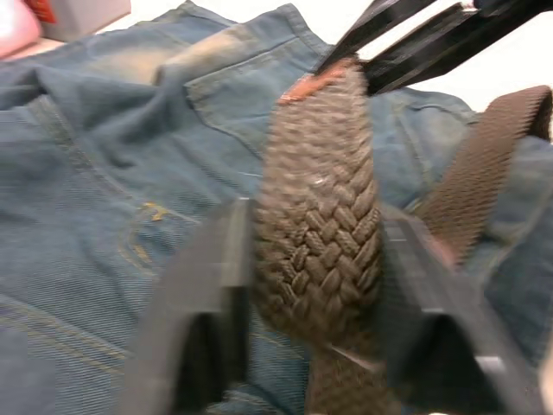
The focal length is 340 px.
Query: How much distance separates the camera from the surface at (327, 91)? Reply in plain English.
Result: It's 10.2 cm away.
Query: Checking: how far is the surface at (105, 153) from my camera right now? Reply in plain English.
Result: Approximately 24.7 cm.
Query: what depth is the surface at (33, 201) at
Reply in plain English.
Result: Approximately 21.8 cm.
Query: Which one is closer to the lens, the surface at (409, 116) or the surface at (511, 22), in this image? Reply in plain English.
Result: The surface at (511, 22) is closer.
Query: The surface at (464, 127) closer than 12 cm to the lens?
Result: No.
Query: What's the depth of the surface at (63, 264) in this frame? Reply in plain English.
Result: The camera is 18.8 cm from the surface at (63, 264).
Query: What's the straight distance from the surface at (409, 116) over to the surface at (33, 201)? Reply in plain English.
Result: ~28.9 cm
